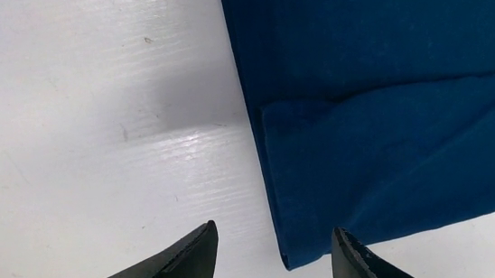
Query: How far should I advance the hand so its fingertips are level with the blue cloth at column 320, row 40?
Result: approximately 107 millimetres
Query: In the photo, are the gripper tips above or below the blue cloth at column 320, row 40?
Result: below
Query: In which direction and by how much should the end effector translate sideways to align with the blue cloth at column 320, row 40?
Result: right: 22 millimetres
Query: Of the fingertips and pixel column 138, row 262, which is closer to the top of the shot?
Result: the fingertips
